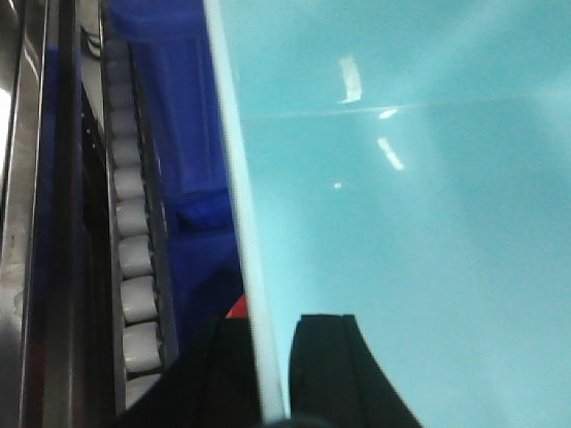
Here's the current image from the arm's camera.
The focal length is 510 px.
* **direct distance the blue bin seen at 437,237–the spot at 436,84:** 7.4 centimetres
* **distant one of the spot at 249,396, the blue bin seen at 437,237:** the blue bin seen at 437,237
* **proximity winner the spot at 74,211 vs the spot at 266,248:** the spot at 266,248
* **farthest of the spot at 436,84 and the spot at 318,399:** the spot at 436,84
